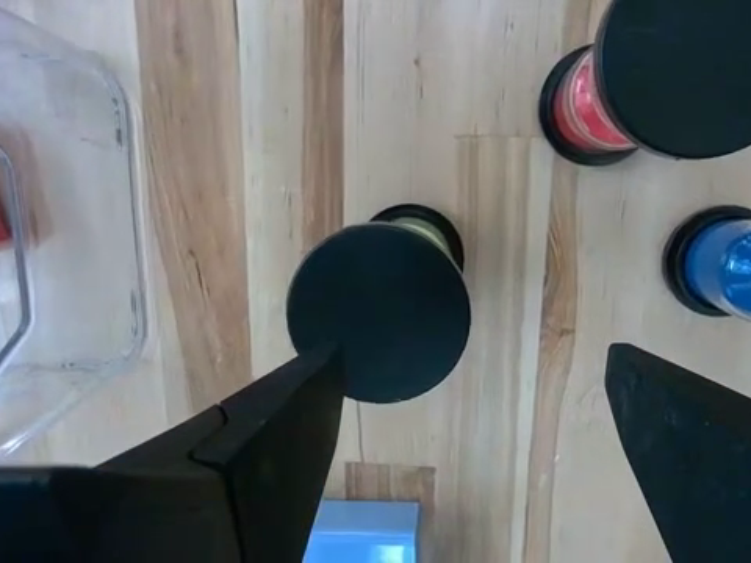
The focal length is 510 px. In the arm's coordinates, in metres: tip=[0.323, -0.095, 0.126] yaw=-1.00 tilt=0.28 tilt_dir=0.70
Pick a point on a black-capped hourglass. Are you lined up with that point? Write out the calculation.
Black-capped hourglass: at (380, 307)
Where the gripper would land: (472, 356)
Gap right in the picture ≈ -0.023 m
Gap up in the picture ≈ 0.012 m
Picture right, in the arm's axes = (cos(yaw), sin(yaw)) = (cos(-1.00), sin(-1.00)) = (0.540, -0.841)
Picture up, in the arm's axes = (-sin(yaw), cos(yaw)) = (0.841, 0.540)
Move = gap right * picture right + gap up * picture up = -0.023 * (0.540, -0.841) + 0.012 * (0.841, 0.540) = (-0.002, 0.026) m
New position = tip + move = (0.323, -0.095) + (-0.002, 0.026) = (0.321, -0.069) m
Distance to move = sqrt((-0.002)^2 + 0.026^2) = 0.026 m
Lined up (within 0.02 m)? 0.026 >= 0.02, so no
